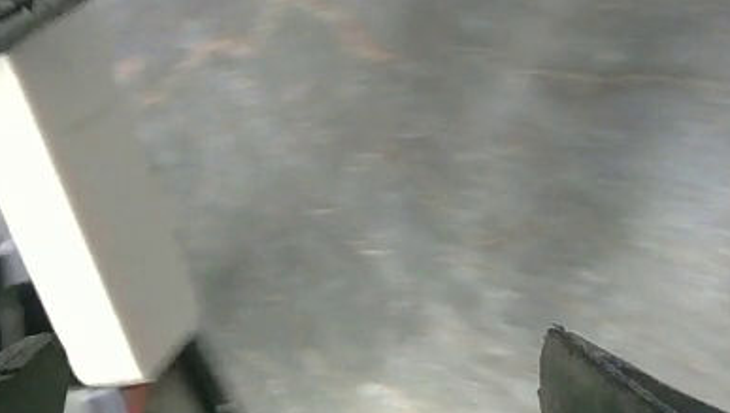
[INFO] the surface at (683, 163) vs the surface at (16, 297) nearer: surface at (683, 163)
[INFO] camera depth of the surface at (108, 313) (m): 0.18
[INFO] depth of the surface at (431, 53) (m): 0.27
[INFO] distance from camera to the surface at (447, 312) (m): 0.26
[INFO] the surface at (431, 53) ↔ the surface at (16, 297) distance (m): 0.27
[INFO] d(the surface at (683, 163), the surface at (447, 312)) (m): 0.09
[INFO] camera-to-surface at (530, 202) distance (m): 0.24
